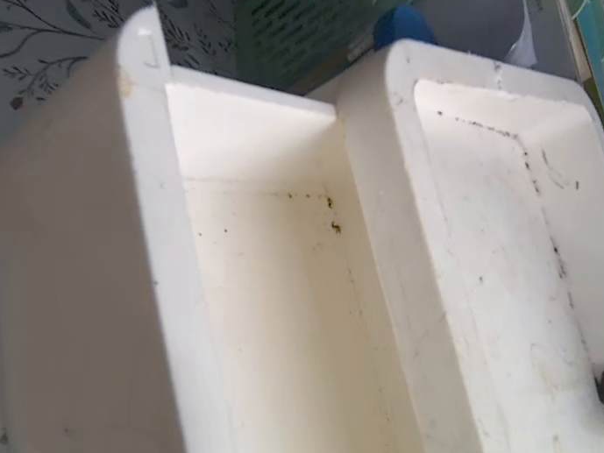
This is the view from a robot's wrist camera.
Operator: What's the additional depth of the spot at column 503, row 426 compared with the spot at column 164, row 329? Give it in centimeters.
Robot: Just about 6.5 centimeters.
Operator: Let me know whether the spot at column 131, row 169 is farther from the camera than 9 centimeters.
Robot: yes
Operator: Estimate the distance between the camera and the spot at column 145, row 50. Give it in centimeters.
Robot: Roughly 14.1 centimeters.
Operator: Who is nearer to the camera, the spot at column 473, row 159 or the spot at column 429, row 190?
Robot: The spot at column 429, row 190 is closer to the camera.
